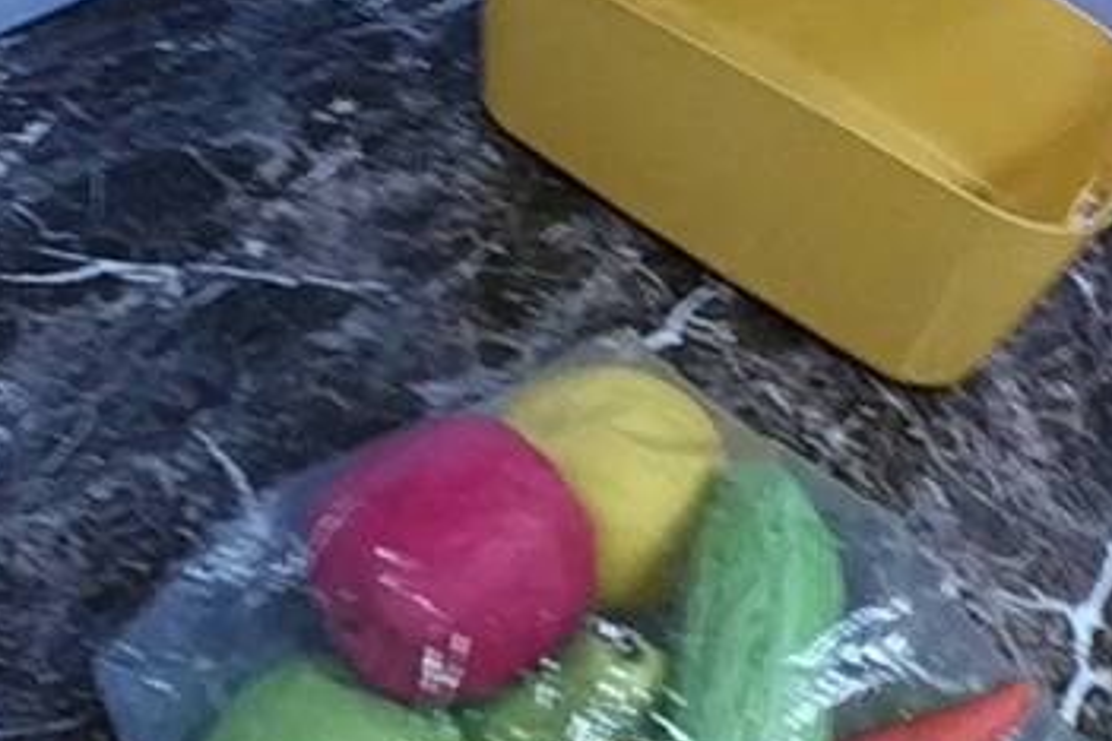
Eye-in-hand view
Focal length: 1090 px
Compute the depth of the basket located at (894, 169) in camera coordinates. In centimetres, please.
36.7
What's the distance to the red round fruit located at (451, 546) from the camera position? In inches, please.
10.3
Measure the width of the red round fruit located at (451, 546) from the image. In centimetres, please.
7.2
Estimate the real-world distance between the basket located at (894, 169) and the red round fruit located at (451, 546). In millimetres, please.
224
